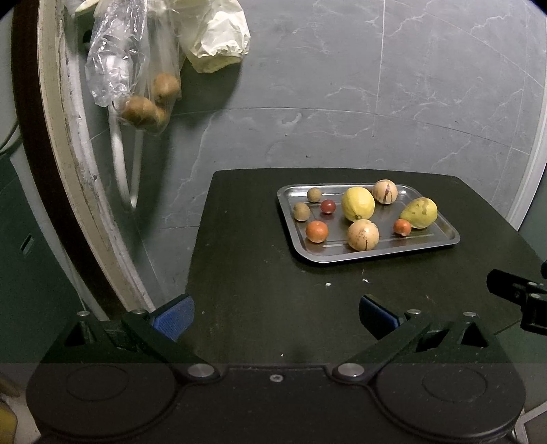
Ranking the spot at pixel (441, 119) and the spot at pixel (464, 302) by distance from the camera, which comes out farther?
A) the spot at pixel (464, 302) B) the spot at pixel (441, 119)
B) the spot at pixel (441, 119)
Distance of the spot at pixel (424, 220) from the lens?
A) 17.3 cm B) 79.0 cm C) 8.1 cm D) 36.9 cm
D) 36.9 cm
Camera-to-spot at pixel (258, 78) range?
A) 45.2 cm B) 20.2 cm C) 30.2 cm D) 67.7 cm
A) 45.2 cm
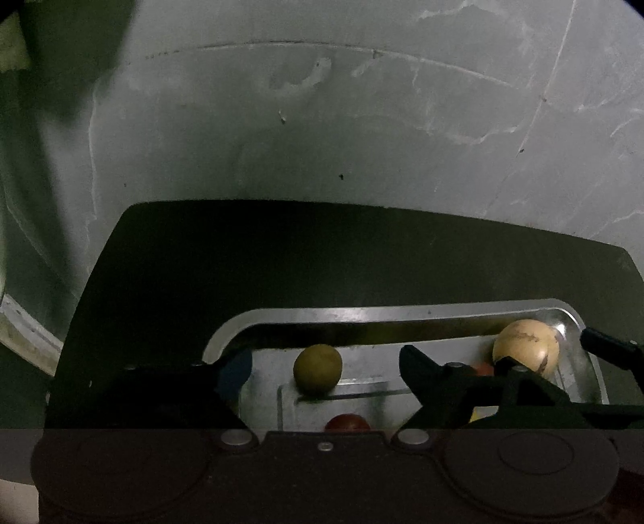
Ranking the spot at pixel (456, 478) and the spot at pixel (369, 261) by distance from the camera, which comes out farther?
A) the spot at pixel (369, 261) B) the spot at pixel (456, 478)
A) the spot at pixel (369, 261)
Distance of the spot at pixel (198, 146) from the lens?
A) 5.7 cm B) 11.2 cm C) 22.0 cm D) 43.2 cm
C) 22.0 cm
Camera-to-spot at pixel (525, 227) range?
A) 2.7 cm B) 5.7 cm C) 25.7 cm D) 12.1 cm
C) 25.7 cm
